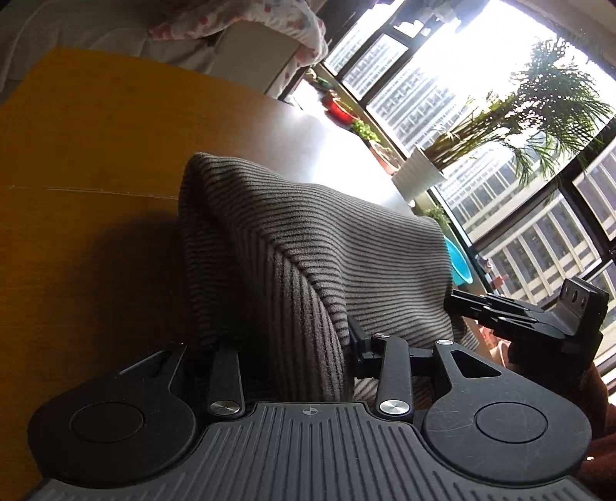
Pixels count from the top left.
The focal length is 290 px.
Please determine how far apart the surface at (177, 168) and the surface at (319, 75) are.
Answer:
386.6 centimeters.
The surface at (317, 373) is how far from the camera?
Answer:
9.8 centimeters.
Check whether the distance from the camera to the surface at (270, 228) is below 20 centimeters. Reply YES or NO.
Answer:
YES.
